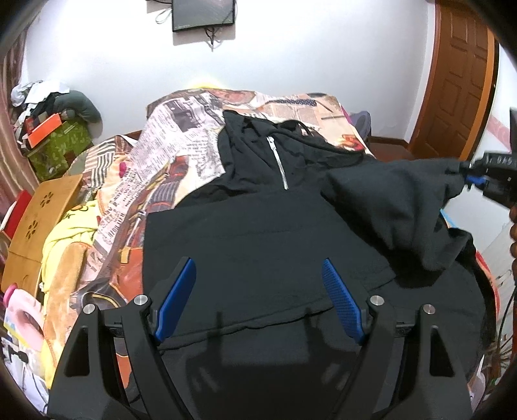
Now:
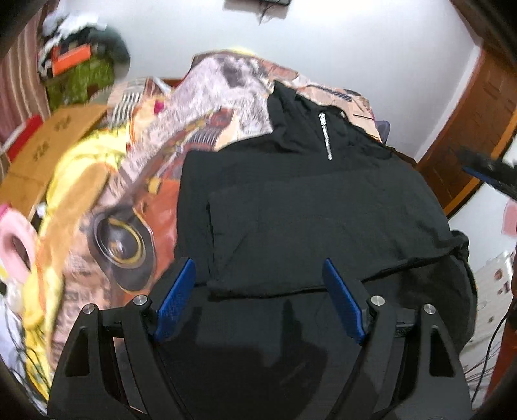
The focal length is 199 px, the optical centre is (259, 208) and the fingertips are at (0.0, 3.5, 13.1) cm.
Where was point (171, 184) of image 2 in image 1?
[137, 252]
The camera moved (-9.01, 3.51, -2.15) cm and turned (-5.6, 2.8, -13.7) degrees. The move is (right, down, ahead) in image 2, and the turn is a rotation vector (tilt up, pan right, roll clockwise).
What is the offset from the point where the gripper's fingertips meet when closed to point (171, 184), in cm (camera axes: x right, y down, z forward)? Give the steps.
Match in image 1: (137, 252)
Lens distortion: too large to triangulate
Depth ≈ 31.8 cm
Right of the camera ≈ -15.2 cm
Down from the camera ≈ -4.2 cm
Offset = (right, down, depth) − fingertips = (-15.2, -4.2, 31.8) − (0.0, 3.5, 13.1) = (-15.2, -7.7, 18.7) cm
Would closing now pinch that exact spot? no
